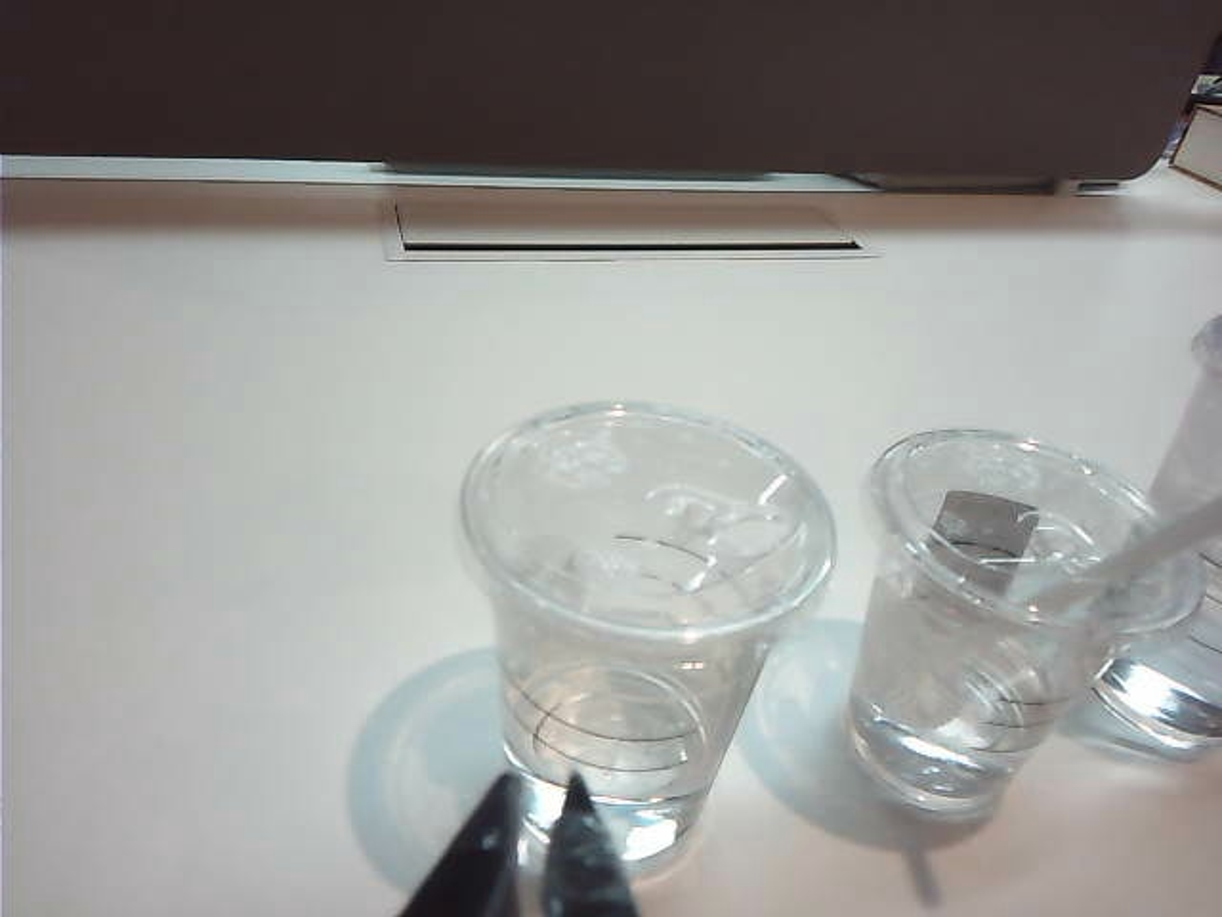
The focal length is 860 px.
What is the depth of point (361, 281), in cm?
58.8
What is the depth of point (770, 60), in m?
0.76
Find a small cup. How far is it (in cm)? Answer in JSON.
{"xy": [969, 669], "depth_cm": 25.8}
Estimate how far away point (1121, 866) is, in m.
0.29
